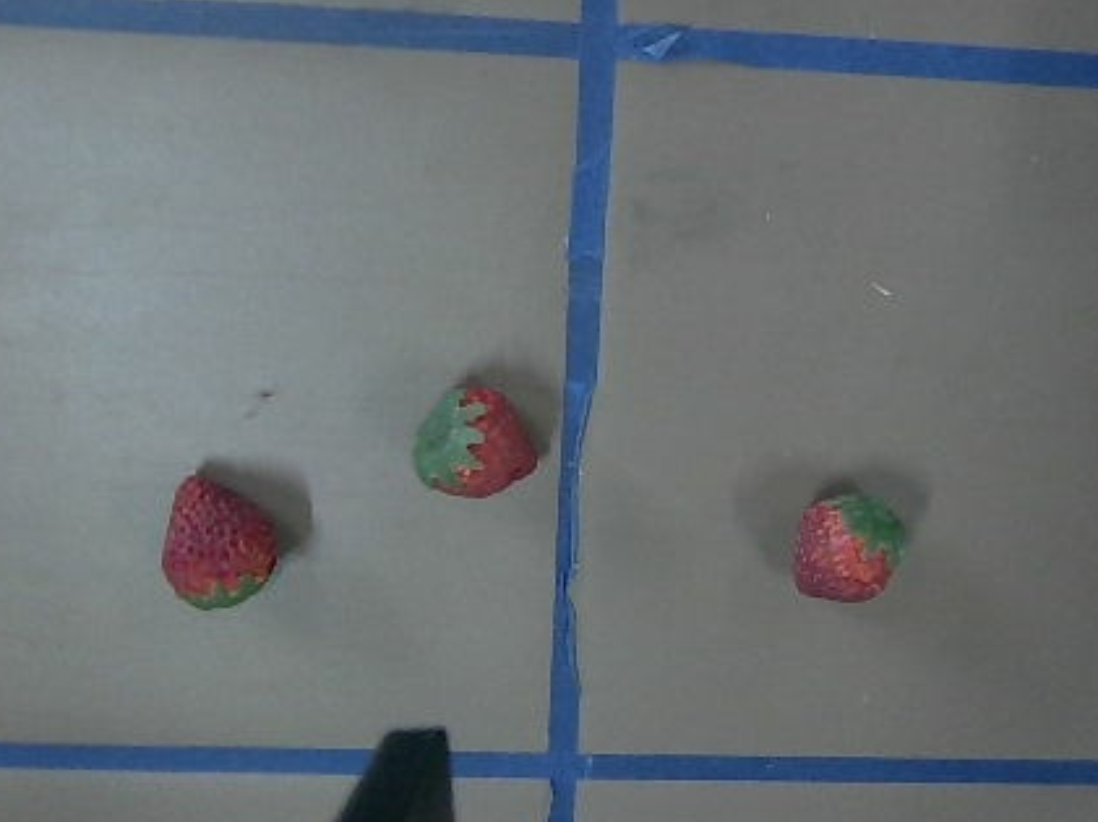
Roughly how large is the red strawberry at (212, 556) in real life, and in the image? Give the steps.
Physical size ≈ 3.1 cm
Edges: (190, 600), (242, 498)
Size in the image = √((242 - 190)² + (600 - 498)²) = 114 px
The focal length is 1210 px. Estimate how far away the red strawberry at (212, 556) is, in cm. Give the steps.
Distance = focal length × physical size / size in the image = 1210 × 3.1 / 114 = 32.9 cm
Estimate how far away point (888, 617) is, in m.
0.395
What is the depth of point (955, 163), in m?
0.349
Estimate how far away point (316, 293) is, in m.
0.349
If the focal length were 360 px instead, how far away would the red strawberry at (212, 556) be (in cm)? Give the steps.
Distance = focal length × physical size / size in the image = 360 × 3.1 / 114 = 9.8 cm
